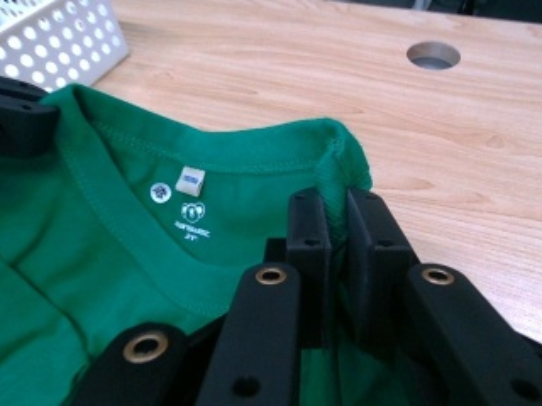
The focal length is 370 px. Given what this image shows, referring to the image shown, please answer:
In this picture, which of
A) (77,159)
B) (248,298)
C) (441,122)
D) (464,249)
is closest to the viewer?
(248,298)

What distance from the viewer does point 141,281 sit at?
0.586 feet

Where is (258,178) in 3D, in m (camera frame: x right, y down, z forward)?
(-0.004, -0.009, 0.138)

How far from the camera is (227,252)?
156 mm

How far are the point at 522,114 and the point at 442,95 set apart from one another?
64 millimetres

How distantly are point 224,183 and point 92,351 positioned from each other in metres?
0.11

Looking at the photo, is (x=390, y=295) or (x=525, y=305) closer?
(x=390, y=295)

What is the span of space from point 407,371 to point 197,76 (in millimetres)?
346

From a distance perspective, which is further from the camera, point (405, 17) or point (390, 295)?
point (405, 17)

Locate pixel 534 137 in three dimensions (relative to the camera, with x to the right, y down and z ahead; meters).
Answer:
(0.200, -0.050, 0.265)

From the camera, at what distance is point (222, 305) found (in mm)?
154

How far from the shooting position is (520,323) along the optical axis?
0.614 feet

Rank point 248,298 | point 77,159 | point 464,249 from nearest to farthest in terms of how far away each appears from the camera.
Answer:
point 248,298 → point 77,159 → point 464,249

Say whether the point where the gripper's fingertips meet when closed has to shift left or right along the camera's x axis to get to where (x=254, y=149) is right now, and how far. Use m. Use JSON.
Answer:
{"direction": "left", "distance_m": 0.022}

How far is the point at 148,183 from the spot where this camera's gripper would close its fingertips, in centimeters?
9.4

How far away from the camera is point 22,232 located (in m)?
0.17

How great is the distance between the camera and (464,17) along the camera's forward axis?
1.242 ft

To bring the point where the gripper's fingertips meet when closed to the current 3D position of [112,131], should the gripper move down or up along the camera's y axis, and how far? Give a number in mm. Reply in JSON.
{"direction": "up", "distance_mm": 38}

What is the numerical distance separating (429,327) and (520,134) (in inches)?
10.97

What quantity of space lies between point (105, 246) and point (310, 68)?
0.846ft

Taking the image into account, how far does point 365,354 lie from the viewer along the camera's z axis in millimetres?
89

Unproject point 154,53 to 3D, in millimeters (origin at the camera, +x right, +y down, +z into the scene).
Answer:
(-123, -160, 400)

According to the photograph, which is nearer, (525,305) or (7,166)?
(7,166)

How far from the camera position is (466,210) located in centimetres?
23.4

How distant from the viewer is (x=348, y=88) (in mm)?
326

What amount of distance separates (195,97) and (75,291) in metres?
0.21

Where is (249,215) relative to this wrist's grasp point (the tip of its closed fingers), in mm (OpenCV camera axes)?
(-24, -1, 33)
